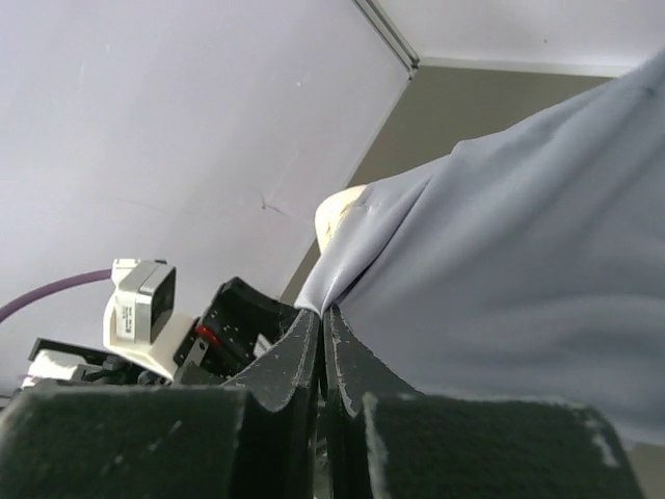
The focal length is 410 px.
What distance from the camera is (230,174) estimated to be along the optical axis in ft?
2.745

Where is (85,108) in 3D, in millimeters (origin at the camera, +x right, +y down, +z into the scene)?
(-399, -233, 651)

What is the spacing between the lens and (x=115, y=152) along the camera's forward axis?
702mm

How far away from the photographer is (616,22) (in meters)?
0.558

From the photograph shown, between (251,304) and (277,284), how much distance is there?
678 millimetres

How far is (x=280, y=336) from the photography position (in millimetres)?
339

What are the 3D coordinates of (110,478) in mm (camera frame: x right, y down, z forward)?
(-16, 16, 29)

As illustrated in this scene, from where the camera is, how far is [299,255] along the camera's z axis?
39.91 inches

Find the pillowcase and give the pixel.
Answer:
(520,250)

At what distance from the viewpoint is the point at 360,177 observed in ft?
3.002

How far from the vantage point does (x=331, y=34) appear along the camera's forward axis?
32.81 inches

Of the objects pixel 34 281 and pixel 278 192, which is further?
pixel 278 192

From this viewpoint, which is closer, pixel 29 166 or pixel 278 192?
pixel 29 166

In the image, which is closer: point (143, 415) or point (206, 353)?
point (143, 415)

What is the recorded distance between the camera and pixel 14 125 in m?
0.608

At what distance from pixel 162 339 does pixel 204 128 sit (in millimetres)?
594

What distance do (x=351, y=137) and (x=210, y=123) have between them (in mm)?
338

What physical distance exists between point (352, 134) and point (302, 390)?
93.9 centimetres
